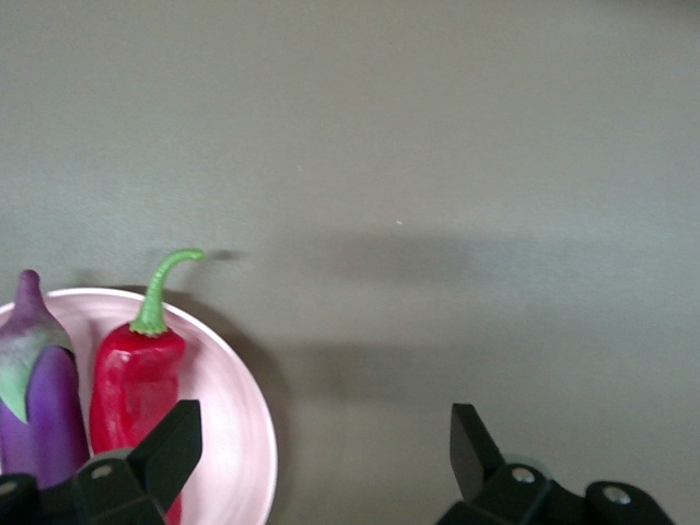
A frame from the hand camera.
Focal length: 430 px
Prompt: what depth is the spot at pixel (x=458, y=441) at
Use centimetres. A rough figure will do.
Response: 14 cm

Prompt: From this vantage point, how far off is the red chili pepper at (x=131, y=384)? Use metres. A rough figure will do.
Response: 0.21 m

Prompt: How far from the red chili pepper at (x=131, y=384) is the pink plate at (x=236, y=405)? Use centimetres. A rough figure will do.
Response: 6 cm

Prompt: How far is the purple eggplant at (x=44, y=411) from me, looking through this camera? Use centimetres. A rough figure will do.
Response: 20 cm

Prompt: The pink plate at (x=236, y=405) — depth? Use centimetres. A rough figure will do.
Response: 25 cm

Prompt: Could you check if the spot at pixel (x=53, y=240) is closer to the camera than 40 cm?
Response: yes

